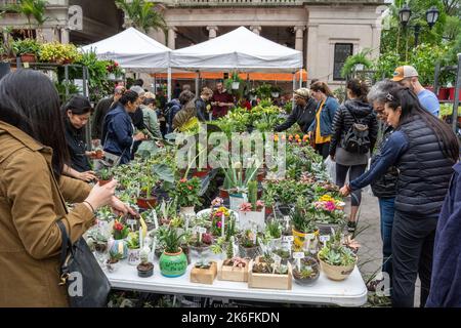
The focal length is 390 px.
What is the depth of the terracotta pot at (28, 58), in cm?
536.7
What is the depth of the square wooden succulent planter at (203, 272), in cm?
189.3
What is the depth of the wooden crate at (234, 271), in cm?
192.1
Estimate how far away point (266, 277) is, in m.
1.85
